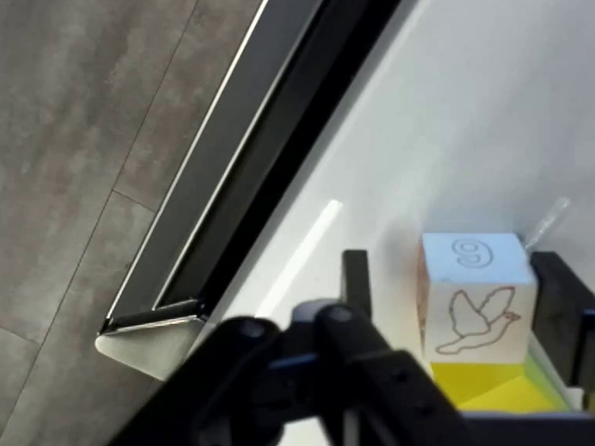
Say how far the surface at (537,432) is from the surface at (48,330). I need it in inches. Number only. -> 55
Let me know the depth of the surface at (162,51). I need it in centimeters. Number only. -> 103
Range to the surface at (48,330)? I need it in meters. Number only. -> 1.34
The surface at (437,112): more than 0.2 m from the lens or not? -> No.
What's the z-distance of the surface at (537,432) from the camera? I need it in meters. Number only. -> 0.09
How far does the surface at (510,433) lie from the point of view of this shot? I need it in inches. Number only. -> 4
